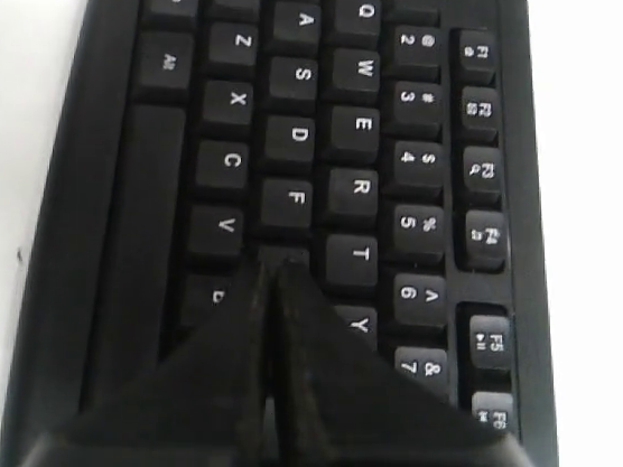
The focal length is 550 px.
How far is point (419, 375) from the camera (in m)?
0.15
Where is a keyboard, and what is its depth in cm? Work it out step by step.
Position in the image: (308, 96)
Edges: (44, 198), (538, 198)
Apparent size = 538 − 44 = 494 px
Actual size ≈ 14.6 cm
Distance = focal length × actual size / apparent size = 550 × 14.6 / 494 = 16.3 cm
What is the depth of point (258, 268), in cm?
11.2
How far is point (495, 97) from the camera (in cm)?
17.1
